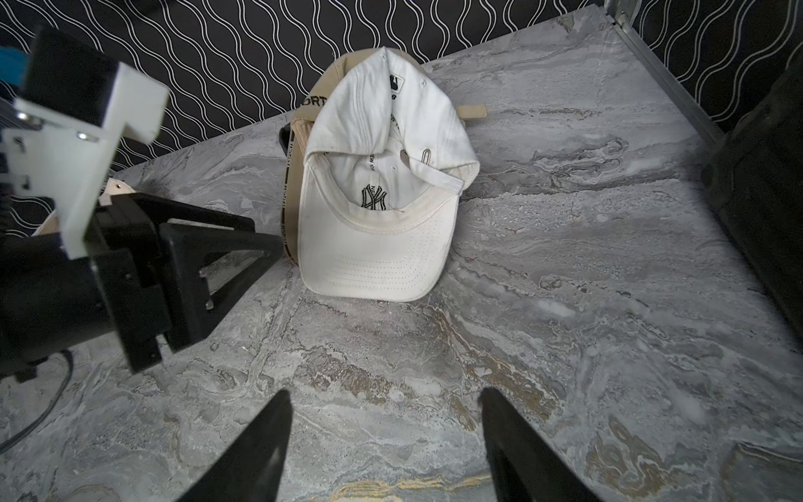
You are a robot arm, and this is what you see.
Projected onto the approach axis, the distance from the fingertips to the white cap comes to 307 mm.
